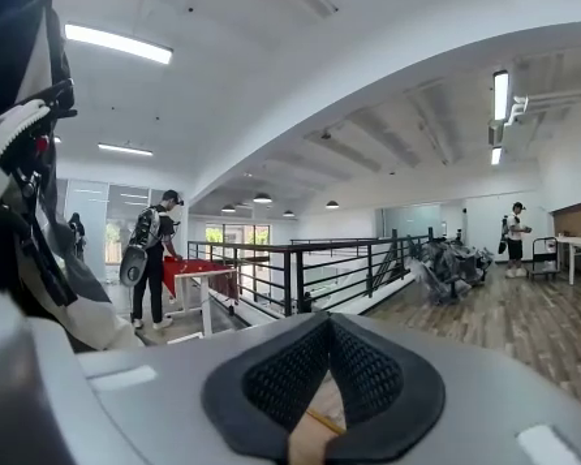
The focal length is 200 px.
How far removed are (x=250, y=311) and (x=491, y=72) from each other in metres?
4.768

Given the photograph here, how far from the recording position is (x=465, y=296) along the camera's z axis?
2.280 m

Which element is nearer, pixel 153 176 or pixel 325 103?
pixel 325 103

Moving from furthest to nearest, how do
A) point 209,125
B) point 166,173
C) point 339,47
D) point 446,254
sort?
1. point 166,173
2. point 209,125
3. point 446,254
4. point 339,47

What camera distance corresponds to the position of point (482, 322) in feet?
4.790

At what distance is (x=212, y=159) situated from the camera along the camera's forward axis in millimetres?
3954

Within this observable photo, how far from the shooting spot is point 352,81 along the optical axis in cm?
118.4

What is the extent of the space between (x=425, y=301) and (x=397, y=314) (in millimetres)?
692

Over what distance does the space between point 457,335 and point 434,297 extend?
3.369 ft

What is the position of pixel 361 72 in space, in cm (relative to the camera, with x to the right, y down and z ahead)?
(47.6, -119.0, 111.6)

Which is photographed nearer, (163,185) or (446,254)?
(446,254)

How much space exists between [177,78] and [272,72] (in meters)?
1.849

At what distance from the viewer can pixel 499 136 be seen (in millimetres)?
1969

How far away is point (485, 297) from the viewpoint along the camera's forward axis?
2.022m

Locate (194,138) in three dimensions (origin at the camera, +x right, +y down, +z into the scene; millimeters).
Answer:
(-2623, -2406, 4802)

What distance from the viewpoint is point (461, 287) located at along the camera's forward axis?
6.763 ft

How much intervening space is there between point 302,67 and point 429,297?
145.00 inches

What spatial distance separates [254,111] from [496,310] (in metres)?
4.243

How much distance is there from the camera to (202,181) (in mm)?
4413

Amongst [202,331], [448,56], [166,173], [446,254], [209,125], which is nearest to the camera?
[448,56]

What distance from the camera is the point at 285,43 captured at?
1.961 metres

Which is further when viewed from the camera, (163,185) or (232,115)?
(163,185)

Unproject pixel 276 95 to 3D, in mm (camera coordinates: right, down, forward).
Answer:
(-224, -1623, 2068)
